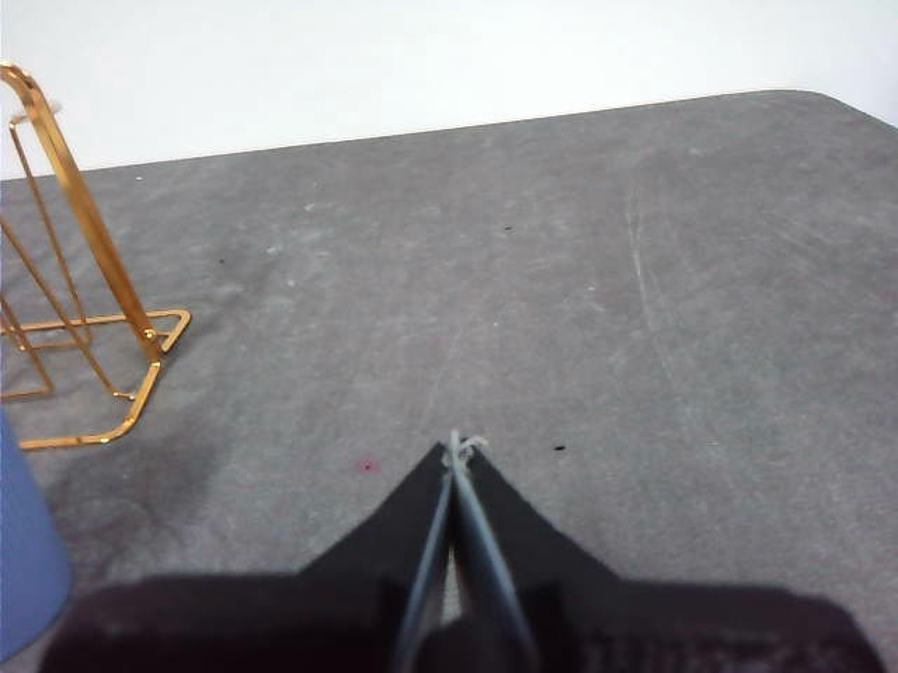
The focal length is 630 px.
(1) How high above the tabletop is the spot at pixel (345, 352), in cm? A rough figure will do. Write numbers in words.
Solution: zero centimetres
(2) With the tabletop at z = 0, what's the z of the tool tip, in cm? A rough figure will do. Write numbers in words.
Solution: eleven centimetres
